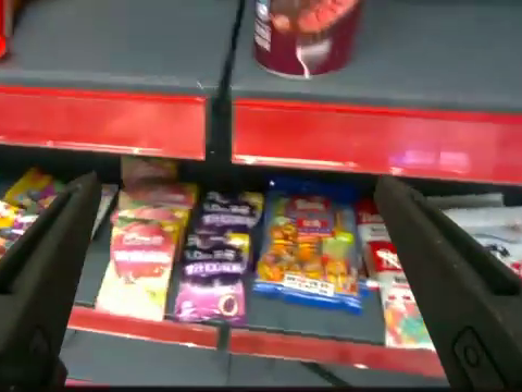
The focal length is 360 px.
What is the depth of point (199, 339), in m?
0.539
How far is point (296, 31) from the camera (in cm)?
20.3
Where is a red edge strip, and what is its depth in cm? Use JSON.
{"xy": [103, 121], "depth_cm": 23.2}
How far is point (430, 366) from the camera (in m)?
0.512
